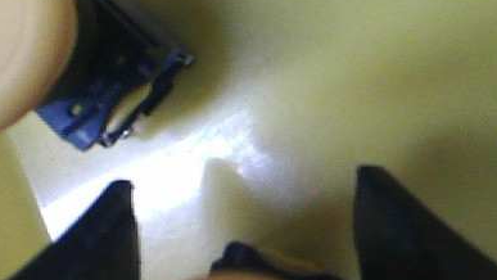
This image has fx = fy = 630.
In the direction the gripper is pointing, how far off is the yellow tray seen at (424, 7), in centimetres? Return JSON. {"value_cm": 5.7}
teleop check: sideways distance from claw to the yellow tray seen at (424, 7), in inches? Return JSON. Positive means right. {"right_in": 1.7}
